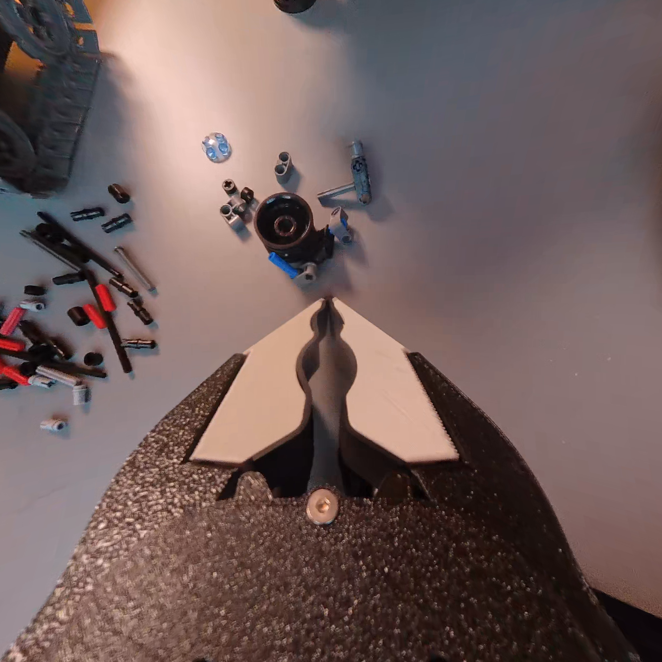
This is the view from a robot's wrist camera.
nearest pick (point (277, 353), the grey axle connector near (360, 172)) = point (277, 353)
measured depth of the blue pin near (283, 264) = 5.8in
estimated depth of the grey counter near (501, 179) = 6.4in
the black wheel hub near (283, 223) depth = 5.9in
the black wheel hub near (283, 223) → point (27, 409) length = 6.8in
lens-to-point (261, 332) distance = 6.1in
